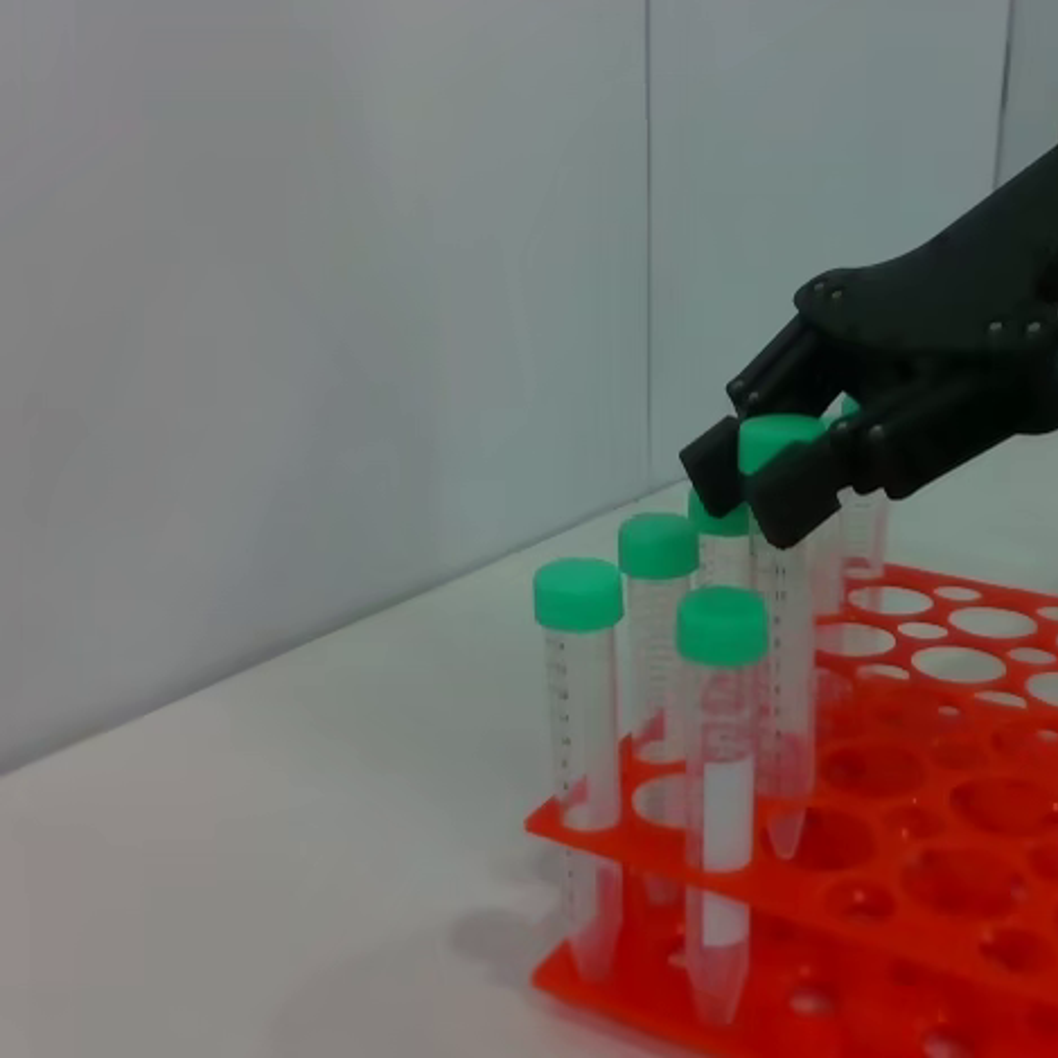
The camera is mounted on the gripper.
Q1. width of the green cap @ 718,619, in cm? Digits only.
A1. 2.1

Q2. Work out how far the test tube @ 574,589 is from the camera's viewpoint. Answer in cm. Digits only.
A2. 32.3

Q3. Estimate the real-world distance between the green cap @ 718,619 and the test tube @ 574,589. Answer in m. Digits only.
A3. 0.037

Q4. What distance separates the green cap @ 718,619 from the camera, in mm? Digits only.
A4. 311

